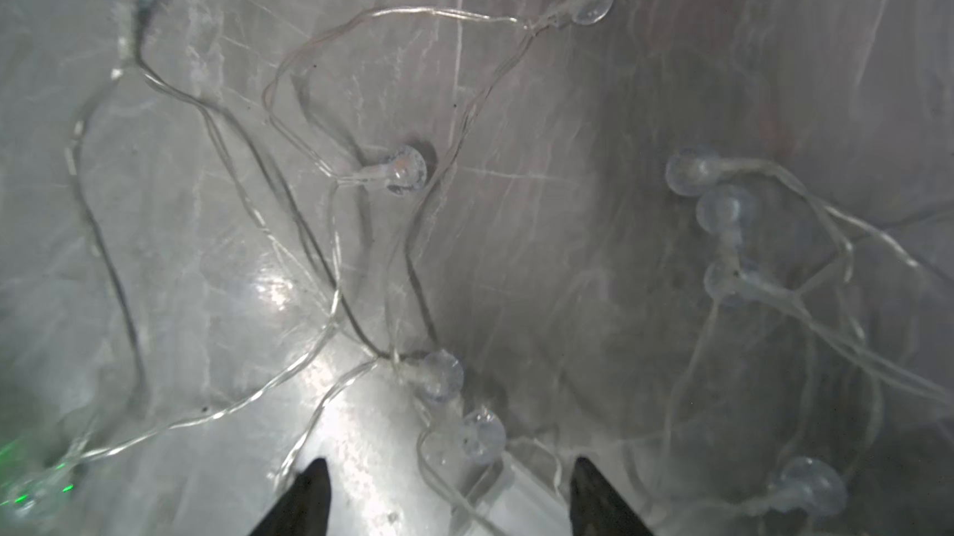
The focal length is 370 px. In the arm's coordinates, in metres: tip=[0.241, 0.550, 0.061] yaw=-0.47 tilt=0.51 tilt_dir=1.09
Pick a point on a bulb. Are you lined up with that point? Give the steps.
Bulb: at (479, 433)
Spot straight below the gripper: (440, 419)
Gap right in the image ≈ 0.014 m
Gap up in the image ≈ -0.005 m
Image right, in the arm's axes = (cos(yaw), sin(yaw)) = (cos(-0.47), sin(-0.47)) = (0.892, -0.453)
Image up, in the arm's axes = (-sin(yaw), cos(yaw)) = (0.453, 0.892)
Move = gap right × image right + gap up × image up = 0.014 × (0.892, -0.453) + (-0.005) × (0.453, 0.892) = (0.010, -0.011) m
Goal = tip + move = (0.241, 0.550) + (0.010, -0.011) = (0.251, 0.539) m
Distance to move = √(0.010² + (-0.011)²) = 0.015 m
Lined up (within 0.02 m)? 0.015 < 0.02, so yes
